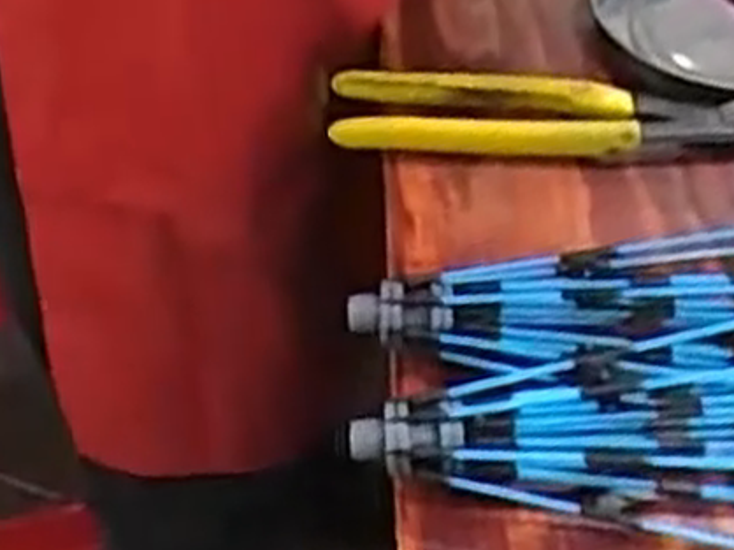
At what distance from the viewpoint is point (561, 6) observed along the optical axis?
0.735 metres

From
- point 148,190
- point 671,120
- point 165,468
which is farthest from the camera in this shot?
point 165,468

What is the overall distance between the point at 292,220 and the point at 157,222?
2.82 inches

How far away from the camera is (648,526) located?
45.5 cm

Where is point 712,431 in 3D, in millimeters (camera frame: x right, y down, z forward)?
(114, 52, 452)

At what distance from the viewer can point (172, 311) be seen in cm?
76.5

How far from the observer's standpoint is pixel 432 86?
2.065ft

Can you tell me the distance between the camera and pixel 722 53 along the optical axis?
0.684 meters

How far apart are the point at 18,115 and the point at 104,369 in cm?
18.9

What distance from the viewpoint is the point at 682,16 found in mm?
713

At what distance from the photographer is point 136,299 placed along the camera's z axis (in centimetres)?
76.7

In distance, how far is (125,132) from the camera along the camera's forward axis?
2.188ft

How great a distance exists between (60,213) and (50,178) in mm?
25

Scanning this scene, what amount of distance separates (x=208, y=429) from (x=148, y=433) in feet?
0.133

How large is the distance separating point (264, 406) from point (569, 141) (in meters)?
0.291

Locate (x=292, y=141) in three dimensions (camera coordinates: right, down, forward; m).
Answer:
(-0.037, -0.067, 0.703)

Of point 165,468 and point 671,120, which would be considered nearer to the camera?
point 671,120

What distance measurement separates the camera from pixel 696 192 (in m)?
0.622

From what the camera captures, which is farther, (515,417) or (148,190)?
(148,190)

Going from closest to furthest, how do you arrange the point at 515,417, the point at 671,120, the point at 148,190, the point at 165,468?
the point at 515,417 < the point at 671,120 < the point at 148,190 < the point at 165,468

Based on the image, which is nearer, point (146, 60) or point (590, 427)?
point (590, 427)

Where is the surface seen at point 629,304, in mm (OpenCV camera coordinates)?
(95, 11, 495)
